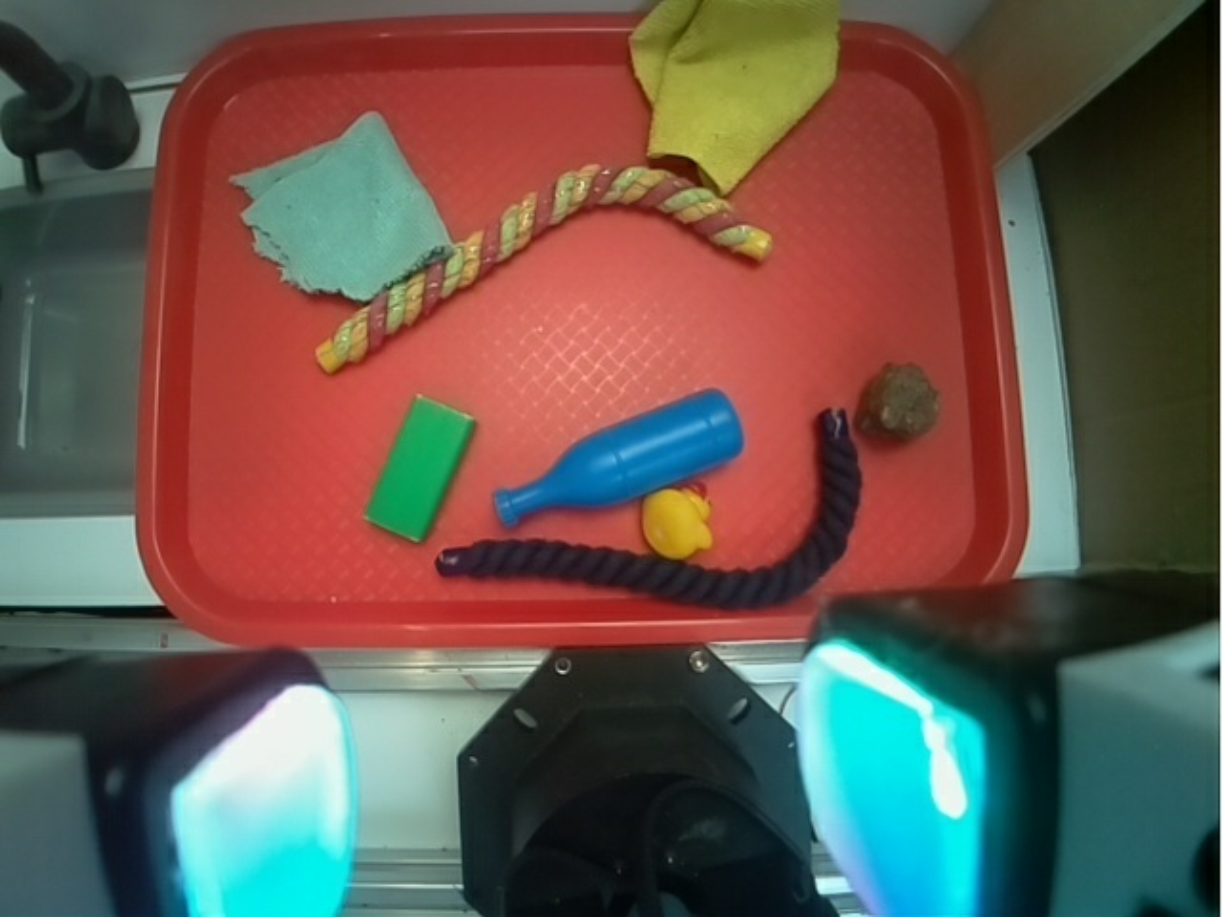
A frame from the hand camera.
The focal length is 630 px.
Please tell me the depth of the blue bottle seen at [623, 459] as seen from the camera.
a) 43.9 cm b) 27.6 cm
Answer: b) 27.6 cm
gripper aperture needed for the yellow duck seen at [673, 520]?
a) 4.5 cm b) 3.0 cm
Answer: b) 3.0 cm
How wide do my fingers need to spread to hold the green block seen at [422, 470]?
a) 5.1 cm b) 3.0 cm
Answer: b) 3.0 cm
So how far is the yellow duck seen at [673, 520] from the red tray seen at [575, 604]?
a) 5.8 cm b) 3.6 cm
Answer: a) 5.8 cm
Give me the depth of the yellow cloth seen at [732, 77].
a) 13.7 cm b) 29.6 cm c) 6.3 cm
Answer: b) 29.6 cm
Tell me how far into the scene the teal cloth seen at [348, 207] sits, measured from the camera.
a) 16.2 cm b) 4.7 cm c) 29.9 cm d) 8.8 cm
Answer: c) 29.9 cm
